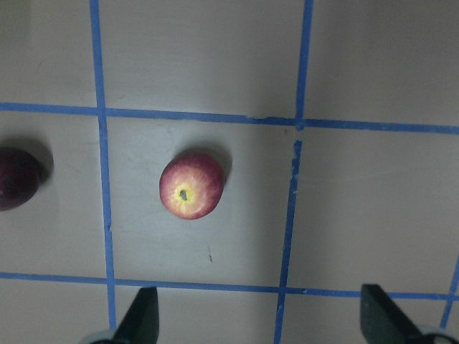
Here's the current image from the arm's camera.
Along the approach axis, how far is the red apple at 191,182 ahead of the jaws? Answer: 206 millimeters
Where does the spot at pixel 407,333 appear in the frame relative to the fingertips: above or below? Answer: below
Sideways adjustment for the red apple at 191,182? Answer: left by 57 millimeters
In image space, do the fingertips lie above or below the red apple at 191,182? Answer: below
